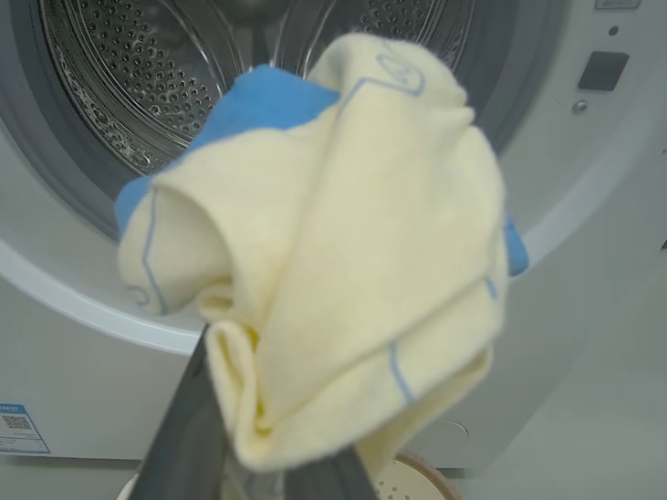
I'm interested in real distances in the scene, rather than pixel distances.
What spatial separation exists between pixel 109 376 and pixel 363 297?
400 mm

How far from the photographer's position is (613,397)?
718 mm

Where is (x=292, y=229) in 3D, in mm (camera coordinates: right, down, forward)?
(-7, -3, 76)

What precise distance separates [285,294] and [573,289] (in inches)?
14.32

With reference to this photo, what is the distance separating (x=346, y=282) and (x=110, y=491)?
0.564 metres

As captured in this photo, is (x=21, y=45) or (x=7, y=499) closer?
(x=21, y=45)

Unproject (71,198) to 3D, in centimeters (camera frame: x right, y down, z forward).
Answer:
(-18.4, -3.6, 28.6)

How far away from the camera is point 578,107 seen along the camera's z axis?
0.988 feet

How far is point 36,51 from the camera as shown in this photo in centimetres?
24.2

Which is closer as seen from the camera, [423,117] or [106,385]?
[423,117]

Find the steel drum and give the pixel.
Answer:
(124, 67)

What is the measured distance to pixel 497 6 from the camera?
266 millimetres

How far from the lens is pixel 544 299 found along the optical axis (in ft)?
1.257

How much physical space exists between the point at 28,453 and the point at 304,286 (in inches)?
23.18

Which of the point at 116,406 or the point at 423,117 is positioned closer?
the point at 423,117

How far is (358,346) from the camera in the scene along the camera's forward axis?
68 mm

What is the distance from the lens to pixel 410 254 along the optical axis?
0.078 m

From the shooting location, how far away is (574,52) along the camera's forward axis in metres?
0.280
